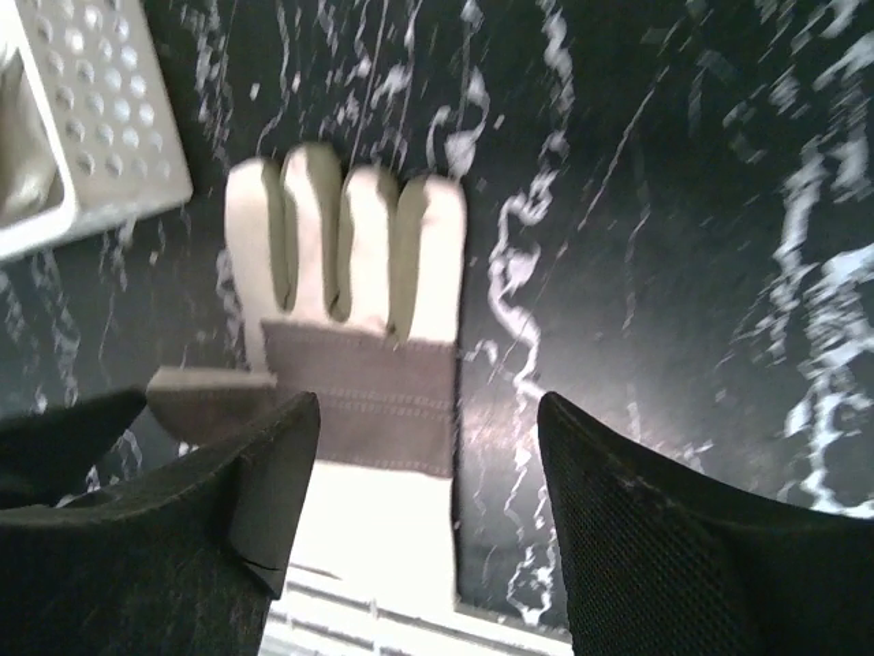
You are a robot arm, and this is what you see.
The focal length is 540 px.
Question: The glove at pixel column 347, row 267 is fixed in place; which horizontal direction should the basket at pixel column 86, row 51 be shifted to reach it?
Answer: Right

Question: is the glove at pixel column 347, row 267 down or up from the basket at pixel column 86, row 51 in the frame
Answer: Down

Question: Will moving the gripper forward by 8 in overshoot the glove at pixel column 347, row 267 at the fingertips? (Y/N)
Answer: Y

